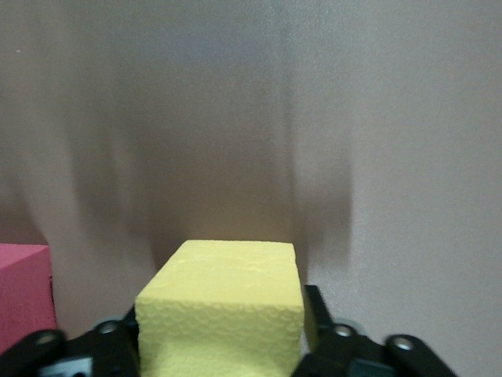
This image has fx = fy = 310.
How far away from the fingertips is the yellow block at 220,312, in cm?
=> 6.6
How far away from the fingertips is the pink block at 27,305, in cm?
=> 10.9
